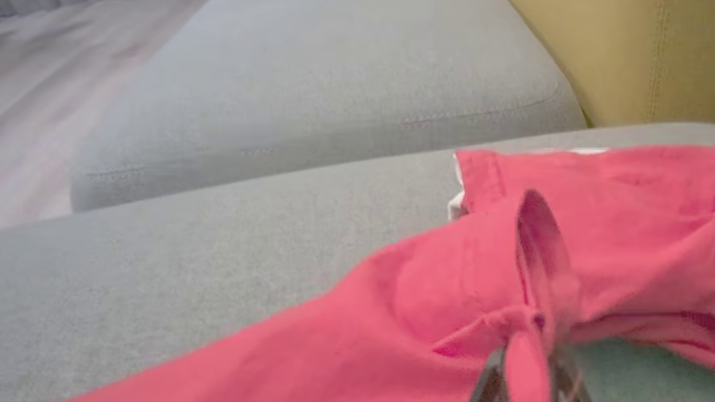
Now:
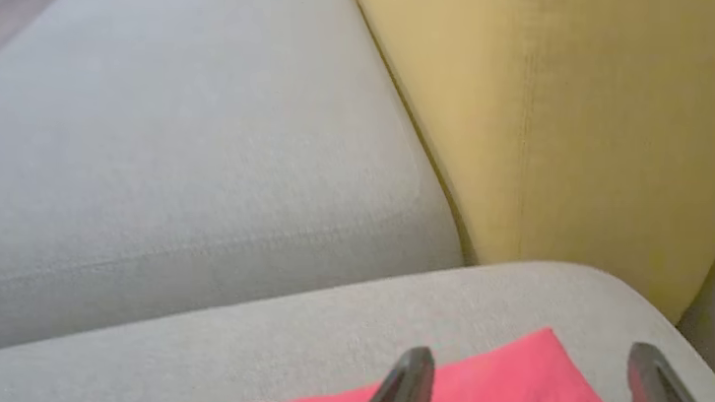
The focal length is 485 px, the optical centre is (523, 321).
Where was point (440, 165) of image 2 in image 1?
[572, 72]
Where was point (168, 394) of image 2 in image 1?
[384, 182]
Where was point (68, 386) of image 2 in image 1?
[305, 182]
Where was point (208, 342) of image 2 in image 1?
[405, 160]
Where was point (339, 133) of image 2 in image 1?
[484, 41]
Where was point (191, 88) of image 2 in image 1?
[358, 16]
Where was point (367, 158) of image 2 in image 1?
[511, 58]
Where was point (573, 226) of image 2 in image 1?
[707, 101]
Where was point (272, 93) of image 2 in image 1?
[424, 17]
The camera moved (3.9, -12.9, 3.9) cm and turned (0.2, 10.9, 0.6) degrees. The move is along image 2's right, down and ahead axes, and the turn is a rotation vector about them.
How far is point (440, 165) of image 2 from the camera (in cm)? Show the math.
Same point in image 1: (572, 72)
Lens distortion: small
Without the rotation = (572, 72) rotated by (-0.2, -10.9, -0.6) degrees = (477, 74)
Disparity in y = 74 − 165 = -91 px
Pixels from centre = 74 − 321 = -247 px
Depth = (focal length × move down − pixels from centre × move ahead) ÷ disparity = (485 × (-12.9) − (-247) × 3.9) ÷ (-91) = (-6256.5 − (-963.3)) ÷ (-91) = -5293.2 ÷ (-91) = 58.2 cm
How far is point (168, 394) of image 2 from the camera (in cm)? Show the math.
Same point in image 1: (384, 182)
Lens distortion: small
Without the rotation = (384, 182) rotated by (-0.2, -10.9, -0.6) degrees = (276, 175)
Disparity in y = 175 − 394 = -219 px
Pixels from centre = 175 − 321 = -146 px
Depth = (focal length × move down − pixels from centre × move ahead) ÷ disparity = (485 × (-12.9) − (-146) × 3.9) ÷ (-219) = (-6256.5 − (-569.4)) ÷ (-219) = -5687.1 ÷ (-219) = 26.0 cm
